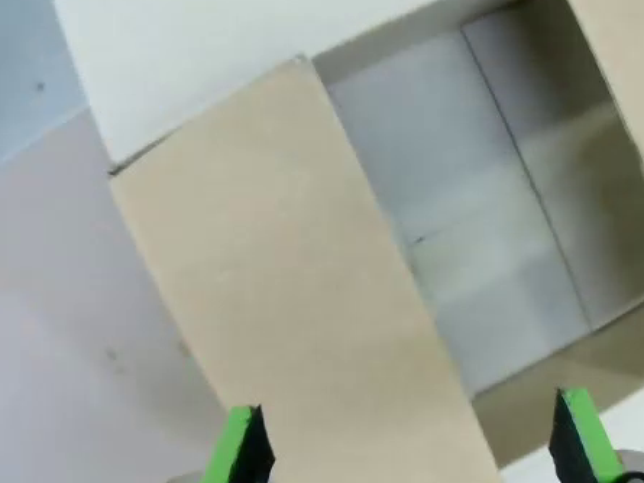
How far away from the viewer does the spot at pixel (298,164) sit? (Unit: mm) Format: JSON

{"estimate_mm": 210}

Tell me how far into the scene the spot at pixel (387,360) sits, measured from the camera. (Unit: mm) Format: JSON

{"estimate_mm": 219}

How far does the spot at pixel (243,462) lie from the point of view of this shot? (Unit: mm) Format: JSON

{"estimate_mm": 116}

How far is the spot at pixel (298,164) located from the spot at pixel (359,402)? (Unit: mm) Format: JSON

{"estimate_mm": 109}

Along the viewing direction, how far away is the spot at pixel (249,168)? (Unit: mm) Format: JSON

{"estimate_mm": 220}

